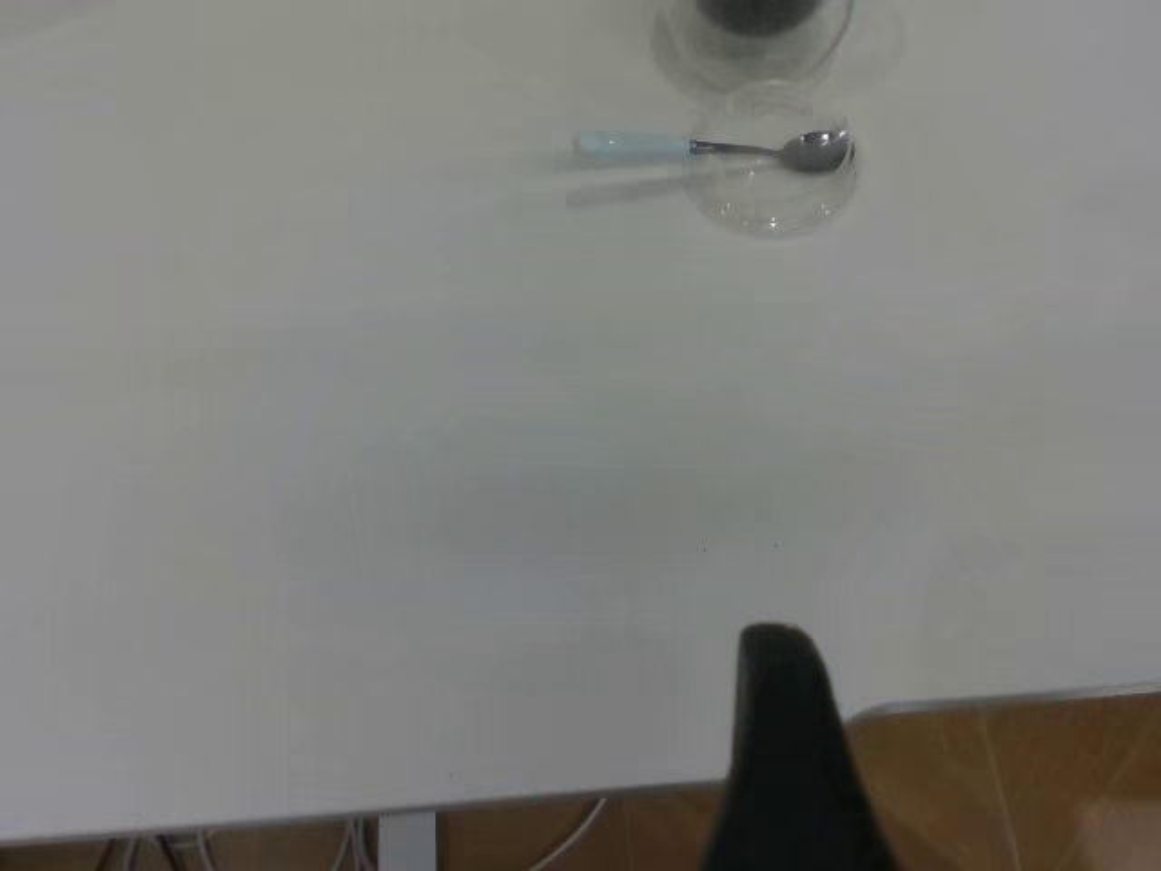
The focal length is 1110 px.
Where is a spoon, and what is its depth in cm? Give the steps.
Pixel: (820, 149)
Opposite edges: (577, 152), (848, 150)
Size in the image = √((848 - 577)² + (152 - 150)²) = 271 px
Physical size ≈ 13.8 cm
Depth = focal length · physical size / size in the image = 1110 · 13.8 / 271 = 56.5 cm
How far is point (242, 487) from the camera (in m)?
0.505
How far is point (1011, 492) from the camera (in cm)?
49.5
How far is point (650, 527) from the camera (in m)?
0.493
